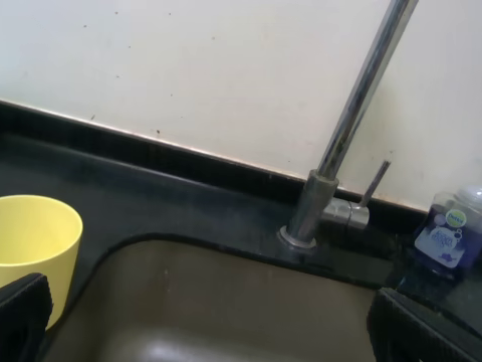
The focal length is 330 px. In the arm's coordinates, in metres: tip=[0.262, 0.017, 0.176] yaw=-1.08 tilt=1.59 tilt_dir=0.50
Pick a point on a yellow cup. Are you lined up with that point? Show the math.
Yellow cup: pixel (15, 234)
Where the gripper would land, going straight down: below the picture
Gap right in the picture ≈ -0.139 m
Gap up in the picture ≈ 0.139 m
Picture right, in the arm's axes = (cos(yaw), sin(yaw)) = (cos(-1.08), sin(-1.08)) = (0.471, -0.882)
Picture up, in the arm's axes = (-sin(yaw), cos(yaw)) = (0.882, 0.471)
Move = gap right × picture right + gap up × picture up = -0.139 × (0.471, -0.882) + 0.139 × (0.882, 0.471) = (0.057, 0.188) m
Target = tip + move = (0.262, 0.017) + (0.057, 0.188) = (0.319, 0.205) m
Distance to move = √(0.057² + 0.188²) = 0.196 m
Lined up (within 0.02 m)? 0.196 ≥ 0.02, so no
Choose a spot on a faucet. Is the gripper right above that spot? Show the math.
Faucet: pixel (318, 206)
Where the gripper would land, going straight down: below the picture
Gap right in the picture ≈ 0.145 m
Gap up in the picture ≈ 0.259 m
Picture right, in the arm's axes = (cos(yaw), sin(yaw)) = (cos(-1.08), sin(-1.08)) = (0.471, -0.882)
Picture up, in the arm's axes = (-sin(yaw), cos(yaw)) = (0.882, 0.471)
Move = gap right × picture right + gap up × picture up = 0.145 × (0.471, -0.882) + 0.259 × (0.882, 0.471) = (0.297, -0.006) m
Target = tip + move = (0.262, 0.017) + (0.297, -0.006) = (0.559, 0.011) m
Distance to move = √(0.297² + (-0.006)²) = 0.297 m
Lined up (within 0.02 m)? 0.297 ≥ 0.02, so no
